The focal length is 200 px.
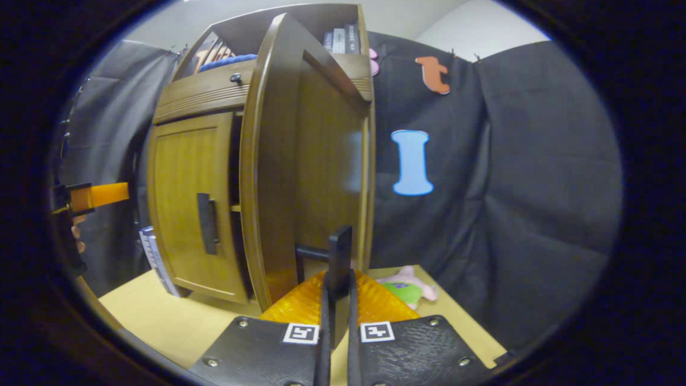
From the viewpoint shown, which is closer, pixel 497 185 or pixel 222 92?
pixel 222 92

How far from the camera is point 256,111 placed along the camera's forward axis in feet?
0.324

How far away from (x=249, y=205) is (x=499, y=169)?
39.91 inches

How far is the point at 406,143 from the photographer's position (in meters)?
0.751

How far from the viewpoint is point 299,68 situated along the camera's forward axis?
124mm

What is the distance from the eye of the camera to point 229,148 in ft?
1.063

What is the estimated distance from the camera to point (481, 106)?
740mm

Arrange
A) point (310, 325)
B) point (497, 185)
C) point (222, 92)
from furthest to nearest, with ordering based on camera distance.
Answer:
point (497, 185) > point (222, 92) > point (310, 325)

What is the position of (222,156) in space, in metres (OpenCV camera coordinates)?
(-0.237, -0.082, 0.320)

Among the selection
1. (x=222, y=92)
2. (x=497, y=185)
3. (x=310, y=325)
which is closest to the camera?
(x=310, y=325)

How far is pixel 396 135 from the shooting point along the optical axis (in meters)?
0.747

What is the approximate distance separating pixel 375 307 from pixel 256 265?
8.2 centimetres

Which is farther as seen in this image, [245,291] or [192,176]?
[245,291]

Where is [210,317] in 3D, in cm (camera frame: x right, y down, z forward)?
(-39.7, 42.9, 35.4)

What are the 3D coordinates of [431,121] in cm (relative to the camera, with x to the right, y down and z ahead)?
(40.2, -36.7, 74.7)

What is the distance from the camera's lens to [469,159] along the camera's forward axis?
75.9cm

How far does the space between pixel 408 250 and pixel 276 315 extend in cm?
84.1

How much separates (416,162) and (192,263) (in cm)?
87.4

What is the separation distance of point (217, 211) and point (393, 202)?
25.37 inches

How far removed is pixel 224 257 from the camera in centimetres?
34.2

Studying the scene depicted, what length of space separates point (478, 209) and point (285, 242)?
974 millimetres

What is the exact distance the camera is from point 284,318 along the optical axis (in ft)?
0.241

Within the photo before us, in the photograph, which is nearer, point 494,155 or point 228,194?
point 228,194
